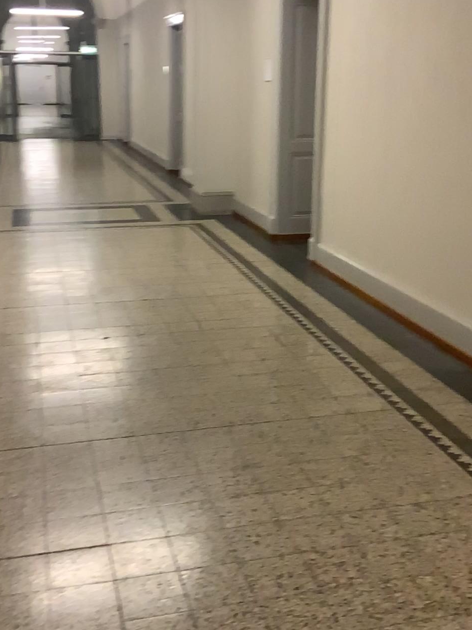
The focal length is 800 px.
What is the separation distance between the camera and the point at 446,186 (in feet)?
15.2

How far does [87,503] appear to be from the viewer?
2980mm

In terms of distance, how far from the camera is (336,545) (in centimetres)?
275

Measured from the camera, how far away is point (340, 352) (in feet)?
15.2

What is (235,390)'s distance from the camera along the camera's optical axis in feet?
13.3

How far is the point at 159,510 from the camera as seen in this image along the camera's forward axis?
294cm

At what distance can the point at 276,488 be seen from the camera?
10.2 feet

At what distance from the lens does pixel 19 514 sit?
2.89 meters

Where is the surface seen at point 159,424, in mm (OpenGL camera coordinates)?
(-346, -491, -3662)

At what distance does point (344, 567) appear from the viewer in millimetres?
2627

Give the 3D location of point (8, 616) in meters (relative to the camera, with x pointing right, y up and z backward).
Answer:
(-0.65, -0.86, -2.36)

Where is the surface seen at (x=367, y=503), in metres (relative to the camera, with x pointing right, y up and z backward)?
(0.48, -0.69, -3.01)
